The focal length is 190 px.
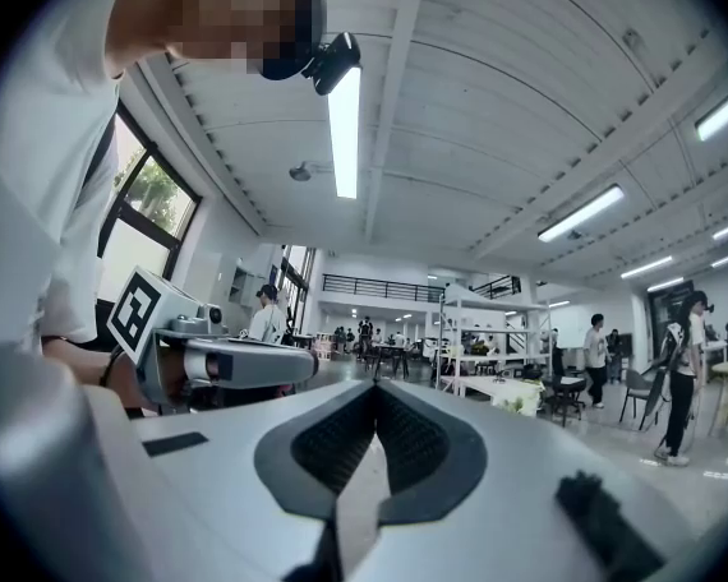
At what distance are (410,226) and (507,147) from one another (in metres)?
1.758

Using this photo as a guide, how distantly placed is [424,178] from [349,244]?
1.710m

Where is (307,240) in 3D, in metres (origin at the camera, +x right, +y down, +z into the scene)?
(-0.995, -0.871, 3.247)

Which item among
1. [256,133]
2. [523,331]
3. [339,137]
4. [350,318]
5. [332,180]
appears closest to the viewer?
[339,137]

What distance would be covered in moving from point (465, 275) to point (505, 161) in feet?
15.425

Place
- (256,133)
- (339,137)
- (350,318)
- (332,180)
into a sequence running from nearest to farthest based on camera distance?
(339,137), (256,133), (332,180), (350,318)

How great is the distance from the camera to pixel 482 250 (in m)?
2.904

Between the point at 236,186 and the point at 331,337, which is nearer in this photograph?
the point at 236,186

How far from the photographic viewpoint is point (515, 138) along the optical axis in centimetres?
113.6

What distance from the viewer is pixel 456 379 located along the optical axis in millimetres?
2298

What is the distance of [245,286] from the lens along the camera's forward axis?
2342 millimetres

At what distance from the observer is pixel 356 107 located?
3.062 feet

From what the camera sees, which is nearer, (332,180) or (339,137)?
(339,137)

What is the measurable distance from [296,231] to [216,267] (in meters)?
1.712

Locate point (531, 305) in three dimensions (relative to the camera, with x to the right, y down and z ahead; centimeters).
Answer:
(293.8, 27.8, 269.1)

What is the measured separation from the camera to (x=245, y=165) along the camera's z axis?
1894mm

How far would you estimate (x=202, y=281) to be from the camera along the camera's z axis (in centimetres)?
177.5

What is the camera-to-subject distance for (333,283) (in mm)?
5858

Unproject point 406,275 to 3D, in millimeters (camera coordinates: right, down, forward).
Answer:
(1309, -488, 5789)

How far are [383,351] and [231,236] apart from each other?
14.843 ft

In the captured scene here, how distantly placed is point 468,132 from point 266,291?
8.618ft

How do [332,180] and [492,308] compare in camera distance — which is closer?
[332,180]

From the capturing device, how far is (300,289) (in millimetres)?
5592
